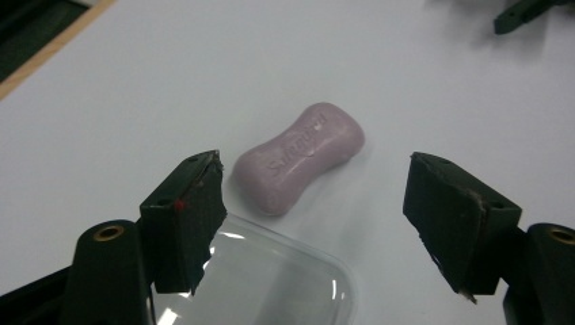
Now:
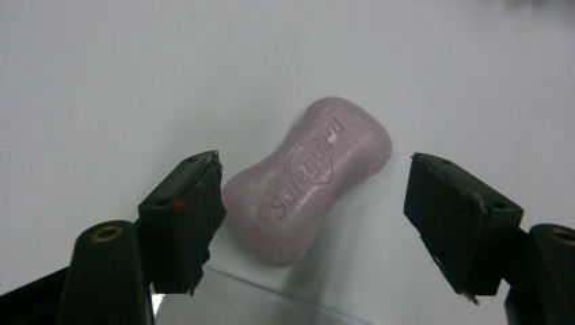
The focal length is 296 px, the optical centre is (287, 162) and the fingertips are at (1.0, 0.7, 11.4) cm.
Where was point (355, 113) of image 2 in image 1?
[337, 112]
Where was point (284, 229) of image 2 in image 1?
[276, 184]
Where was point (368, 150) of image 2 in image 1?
[344, 137]
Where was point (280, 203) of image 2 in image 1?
[275, 166]
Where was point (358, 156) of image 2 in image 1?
[336, 141]
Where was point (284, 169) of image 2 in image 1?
[281, 145]
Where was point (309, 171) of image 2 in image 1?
[299, 147]
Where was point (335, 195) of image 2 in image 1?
[317, 167]
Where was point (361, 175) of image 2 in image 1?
[338, 154]
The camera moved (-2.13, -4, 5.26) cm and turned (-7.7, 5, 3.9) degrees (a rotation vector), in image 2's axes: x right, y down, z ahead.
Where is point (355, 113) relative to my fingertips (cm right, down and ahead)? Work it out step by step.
Same point in image 1: (337, 112)
Lens distortion: small
Without the rotation = (337, 112) rotated by (7.7, -5, -3.9) degrees = (307, 68)
Parallax in x = 307 - 355 = -48 px
Pixels from centre = 307 - 287 = 20 px
Depth = (focal length × move right - pixels from centre × move ahead) / parallax = (296 × (-2.13) - 20 × 5.26) / (-48) = (-630.48 - 105.2) / (-48) = -735.68 / (-48) = 15.3 cm
Right of the camera = (x - centre x) × depth / focal length = (355 - 287) × 15.3 / 296 = 3.5 cm
Down from the camera = (y - centre y) × depth / focal length = (113 - 162) × 15.3 / 296 = -2.5 cm
Offset = (right, down, depth) - fingertips = (3.5, -2.5, 15.3) - (1.0, 0.7, 11.4) = (2.5, -3.2, 3.9) cm
Between the fingers? no
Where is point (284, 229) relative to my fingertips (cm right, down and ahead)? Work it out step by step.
Same point in image 1: (276, 184)
Lens distortion: small
Without the rotation = (276, 184) rotated by (7.7, -5, -3.9) degrees = (250, 146)
Parallax in y = 146 - 229 = -83 px
Pixels from centre = 146 - 162 = -16 px
Depth = (focal length × move down - pixels from centre × move ahead) / parallax = (296 × (-4) - (-16) × 5.26) / (-83) = (-1184 - (-84.16)) / (-83) = -1099.84 / (-83) = 13.3 cm
Right of the camera = (x - centre x) × depth / focal length = (284 - 287) × 13.3 / 296 = -0.1 cm
Down from the camera = (y - centre y) × depth / focal length = (229 - 162) × 13.3 / 296 = 3.0 cm
Offset = (right, down, depth) - fingertips = (-0.1, 3.0, 13.3) - (1.0, 0.7, 11.4) = (-1.1, 2.3, 1.9) cm
Between the fingers? no
